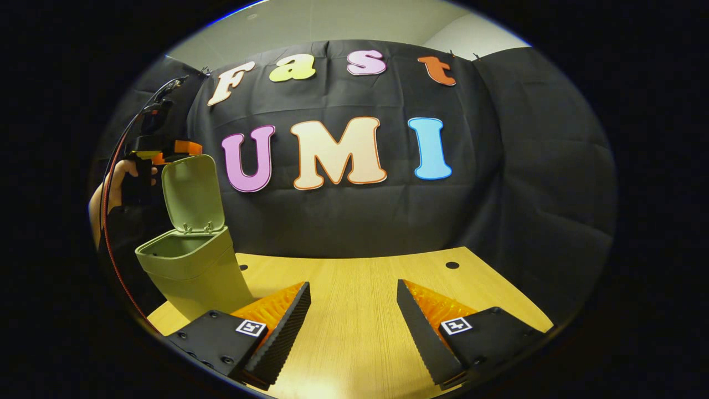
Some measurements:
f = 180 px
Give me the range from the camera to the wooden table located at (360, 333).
About 12.1 in.
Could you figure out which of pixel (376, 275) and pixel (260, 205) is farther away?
pixel (260, 205)
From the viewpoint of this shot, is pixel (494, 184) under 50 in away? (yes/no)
Yes.
